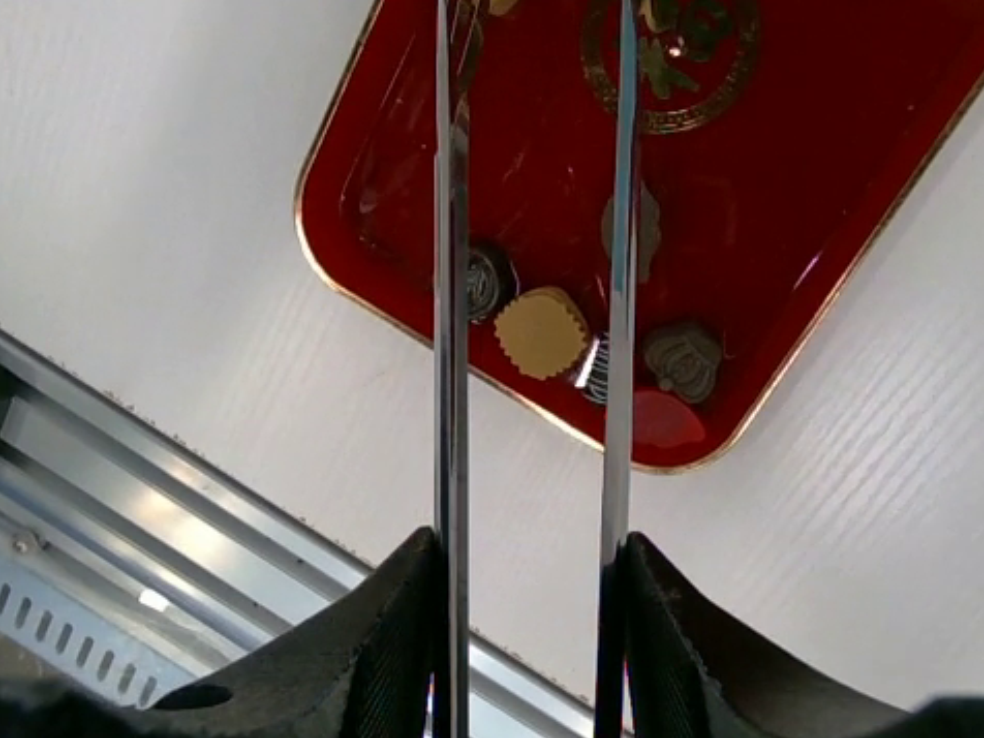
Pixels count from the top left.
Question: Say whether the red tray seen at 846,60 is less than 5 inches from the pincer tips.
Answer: no

